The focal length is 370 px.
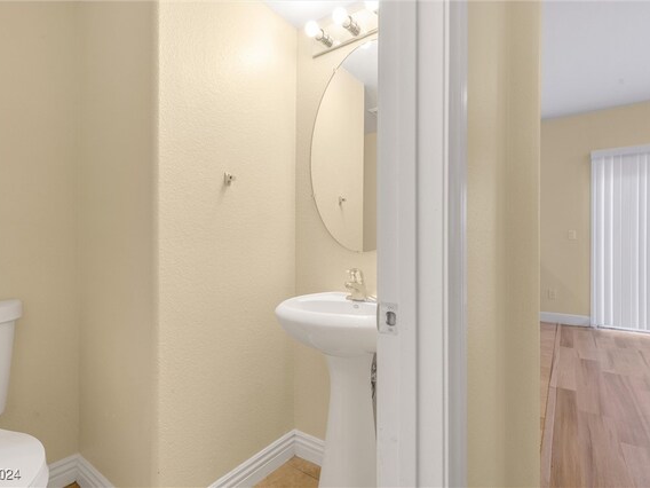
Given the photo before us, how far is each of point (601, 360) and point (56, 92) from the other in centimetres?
422

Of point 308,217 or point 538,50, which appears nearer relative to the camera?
point 538,50

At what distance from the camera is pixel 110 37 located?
4.83ft

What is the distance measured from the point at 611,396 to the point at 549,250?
7.84 feet

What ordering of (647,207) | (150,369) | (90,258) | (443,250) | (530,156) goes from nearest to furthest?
(443,250) → (530,156) → (150,369) → (90,258) → (647,207)

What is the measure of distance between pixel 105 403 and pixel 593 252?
15.8 feet

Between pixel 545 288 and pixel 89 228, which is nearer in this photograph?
pixel 89 228

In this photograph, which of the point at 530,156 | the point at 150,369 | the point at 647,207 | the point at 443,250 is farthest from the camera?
the point at 647,207

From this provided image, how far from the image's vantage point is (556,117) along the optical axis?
4354mm

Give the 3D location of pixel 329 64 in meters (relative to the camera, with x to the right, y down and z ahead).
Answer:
(0.02, -0.86, 1.77)

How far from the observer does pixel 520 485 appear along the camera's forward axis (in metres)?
0.93

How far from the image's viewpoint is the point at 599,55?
2793 mm

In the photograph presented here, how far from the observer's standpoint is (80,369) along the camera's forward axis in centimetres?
163

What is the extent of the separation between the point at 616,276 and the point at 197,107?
4.70m

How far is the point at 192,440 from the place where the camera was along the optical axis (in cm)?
138

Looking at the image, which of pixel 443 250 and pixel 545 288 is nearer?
pixel 443 250

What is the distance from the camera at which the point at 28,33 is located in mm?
1497

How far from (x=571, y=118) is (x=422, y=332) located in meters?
4.87

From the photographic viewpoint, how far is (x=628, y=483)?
161cm

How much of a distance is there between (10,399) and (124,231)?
0.82m

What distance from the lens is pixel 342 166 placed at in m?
1.73

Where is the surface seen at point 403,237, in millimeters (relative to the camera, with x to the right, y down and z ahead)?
(128, -10, 603)

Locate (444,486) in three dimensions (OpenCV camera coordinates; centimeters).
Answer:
(19, 38, 58)
